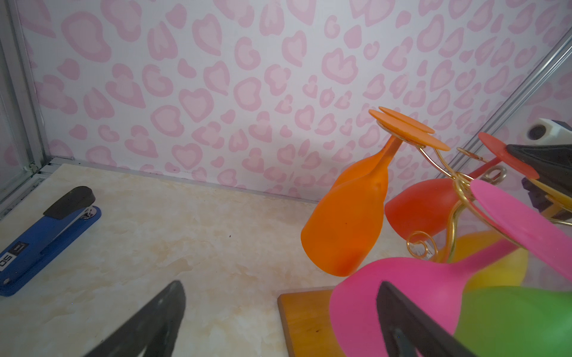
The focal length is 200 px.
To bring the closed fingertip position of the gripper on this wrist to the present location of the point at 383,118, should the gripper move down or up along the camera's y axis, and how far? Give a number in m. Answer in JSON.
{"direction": "up", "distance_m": 0.100}

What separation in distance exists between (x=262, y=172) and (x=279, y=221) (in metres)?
0.150

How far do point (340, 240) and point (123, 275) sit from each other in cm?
33.6

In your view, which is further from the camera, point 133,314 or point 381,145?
point 381,145

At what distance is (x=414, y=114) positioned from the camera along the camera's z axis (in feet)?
1.993

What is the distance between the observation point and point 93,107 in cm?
42.0

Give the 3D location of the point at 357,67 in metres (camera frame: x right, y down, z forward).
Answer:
(0.198, -0.258, 0.497)

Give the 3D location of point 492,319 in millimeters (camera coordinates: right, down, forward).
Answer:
(202, 124, 188)

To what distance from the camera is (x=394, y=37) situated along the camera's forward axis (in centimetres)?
47.8

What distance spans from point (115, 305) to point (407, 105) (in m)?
0.773

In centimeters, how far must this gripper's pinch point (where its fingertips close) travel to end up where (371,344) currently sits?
13.6

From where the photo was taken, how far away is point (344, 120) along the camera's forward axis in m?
0.567

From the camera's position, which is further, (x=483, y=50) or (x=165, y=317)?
(x=483, y=50)

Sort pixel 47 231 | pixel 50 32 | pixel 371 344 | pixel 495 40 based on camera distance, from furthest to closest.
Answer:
pixel 495 40 > pixel 50 32 > pixel 47 231 > pixel 371 344

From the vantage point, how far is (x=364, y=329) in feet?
0.569

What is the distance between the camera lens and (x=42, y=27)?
33.9 cm

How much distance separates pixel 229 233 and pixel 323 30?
1.540 feet

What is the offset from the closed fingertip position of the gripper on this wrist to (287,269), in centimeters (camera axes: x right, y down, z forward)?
(2.0, 13.5, 34.0)

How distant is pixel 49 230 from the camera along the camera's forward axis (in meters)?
0.285

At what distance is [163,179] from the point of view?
0.500 meters

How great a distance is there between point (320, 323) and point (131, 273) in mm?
326

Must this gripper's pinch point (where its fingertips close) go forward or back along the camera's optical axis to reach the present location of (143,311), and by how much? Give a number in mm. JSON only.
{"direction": "back", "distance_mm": 20}

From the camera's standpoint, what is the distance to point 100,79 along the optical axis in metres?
0.396

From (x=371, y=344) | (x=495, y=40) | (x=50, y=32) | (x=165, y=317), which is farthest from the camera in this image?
(x=495, y=40)

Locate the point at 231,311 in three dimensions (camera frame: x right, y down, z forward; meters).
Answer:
(-0.078, 0.207, 0.332)

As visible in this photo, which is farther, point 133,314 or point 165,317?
point 133,314

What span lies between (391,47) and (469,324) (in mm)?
531
